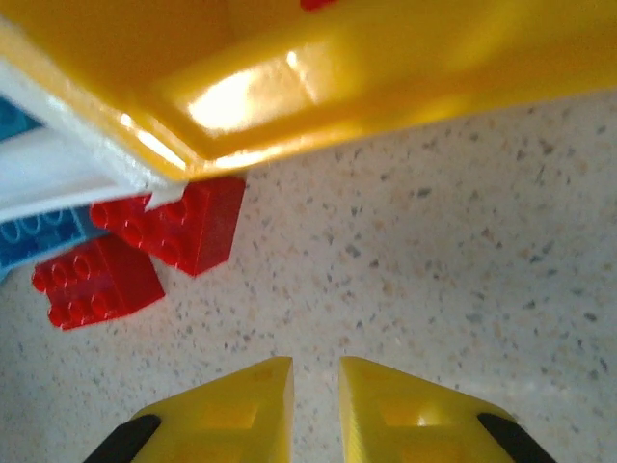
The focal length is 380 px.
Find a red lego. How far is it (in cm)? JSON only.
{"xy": [103, 280], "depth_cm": 14.3}
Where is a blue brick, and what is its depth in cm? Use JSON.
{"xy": [31, 238], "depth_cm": 15.2}
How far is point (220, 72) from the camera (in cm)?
6.7
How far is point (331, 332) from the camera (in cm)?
13.0
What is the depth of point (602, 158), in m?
0.086
